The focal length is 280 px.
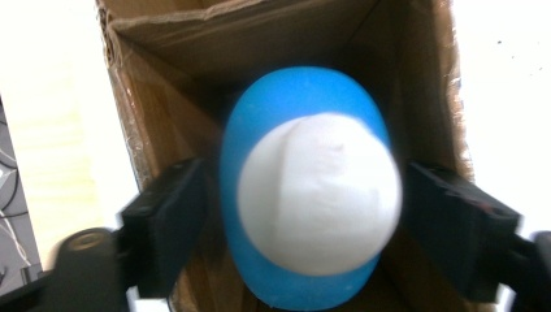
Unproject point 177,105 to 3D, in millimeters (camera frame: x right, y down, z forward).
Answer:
(-42, -22, 121)

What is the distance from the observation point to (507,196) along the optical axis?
24.5 cm

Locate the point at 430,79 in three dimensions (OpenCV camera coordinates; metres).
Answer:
(0.049, -0.024, 0.089)

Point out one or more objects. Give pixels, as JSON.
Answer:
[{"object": "blue-and-white ball", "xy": [312, 195]}]

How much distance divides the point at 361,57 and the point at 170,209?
0.394 feet

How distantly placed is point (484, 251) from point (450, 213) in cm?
1.0

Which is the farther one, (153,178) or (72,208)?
(72,208)

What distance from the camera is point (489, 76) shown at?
239 mm

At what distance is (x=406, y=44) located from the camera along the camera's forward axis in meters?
0.10

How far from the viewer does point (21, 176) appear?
279 millimetres

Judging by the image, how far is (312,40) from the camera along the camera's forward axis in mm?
133

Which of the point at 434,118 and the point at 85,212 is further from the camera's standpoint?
the point at 85,212

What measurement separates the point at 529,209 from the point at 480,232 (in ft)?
0.84

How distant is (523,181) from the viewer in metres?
0.24

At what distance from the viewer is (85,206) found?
27.7 cm

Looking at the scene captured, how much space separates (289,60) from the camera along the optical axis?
0.525 ft

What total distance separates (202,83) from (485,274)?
0.15 metres
